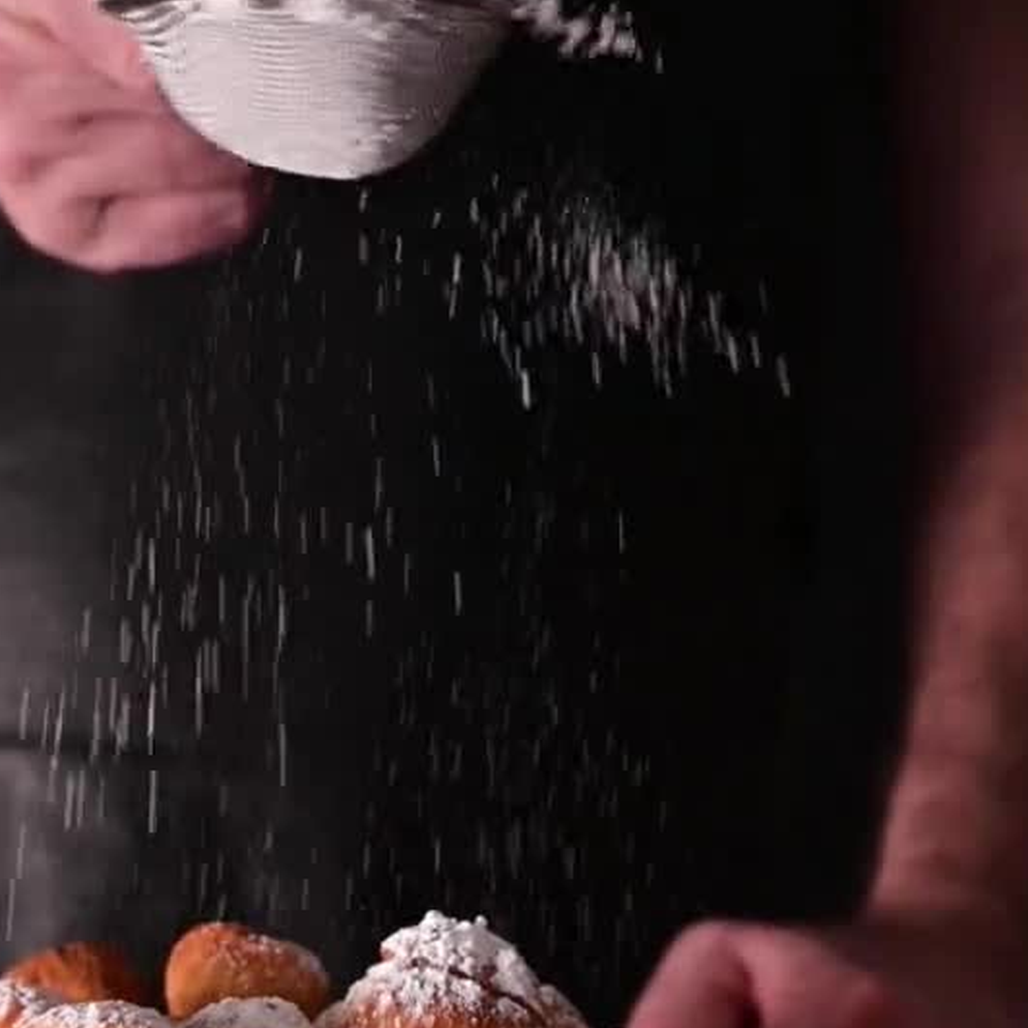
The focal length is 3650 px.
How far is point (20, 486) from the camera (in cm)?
86.2
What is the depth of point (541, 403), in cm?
86.4
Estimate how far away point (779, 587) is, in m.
0.872
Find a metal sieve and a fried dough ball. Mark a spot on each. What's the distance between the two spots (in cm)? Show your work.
Metal sieve: at (318, 53), depth ≈ 83.9 cm
Fried dough ball: at (455, 1021), depth ≈ 57.5 cm
Offset across the image ≈ 21.2 cm
Depth offset = 83.9 - 57.5 = 26.4 cm
Distance = √(offset across the image² + depth offset²) = √(21.2² + 26.4²) = 33.9 cm
